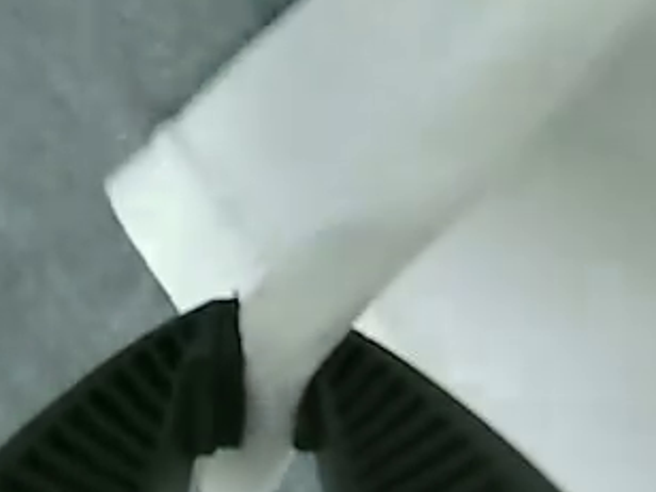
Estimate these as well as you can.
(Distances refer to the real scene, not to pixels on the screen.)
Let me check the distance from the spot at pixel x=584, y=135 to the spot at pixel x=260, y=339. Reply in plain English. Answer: My estimate is 67 mm.
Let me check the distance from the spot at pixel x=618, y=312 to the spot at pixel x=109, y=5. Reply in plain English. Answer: My estimate is 118 mm.
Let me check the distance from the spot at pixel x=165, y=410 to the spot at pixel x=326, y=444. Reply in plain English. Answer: My estimate is 18 mm.
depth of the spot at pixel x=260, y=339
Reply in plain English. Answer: Around 124 mm.
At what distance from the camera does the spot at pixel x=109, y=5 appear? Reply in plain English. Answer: Approximately 198 mm.
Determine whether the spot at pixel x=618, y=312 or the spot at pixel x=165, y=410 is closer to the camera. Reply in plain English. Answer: The spot at pixel x=165, y=410 is in front.
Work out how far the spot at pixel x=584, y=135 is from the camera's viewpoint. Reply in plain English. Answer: It's 157 mm away.
